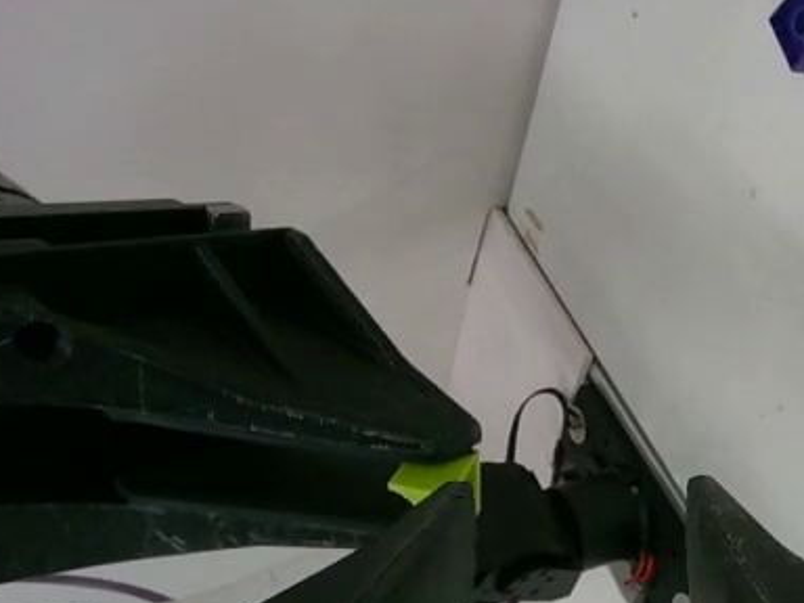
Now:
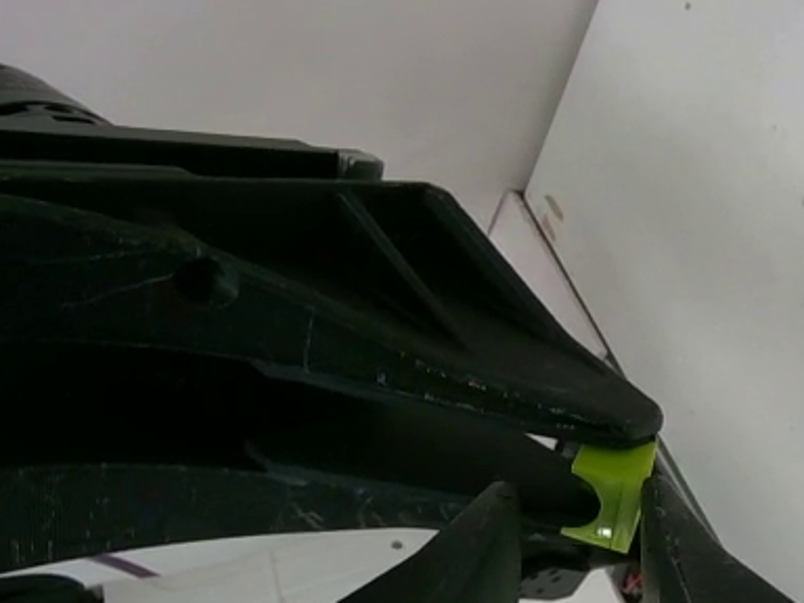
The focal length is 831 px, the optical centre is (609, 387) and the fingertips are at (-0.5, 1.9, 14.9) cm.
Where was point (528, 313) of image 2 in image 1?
[370, 341]
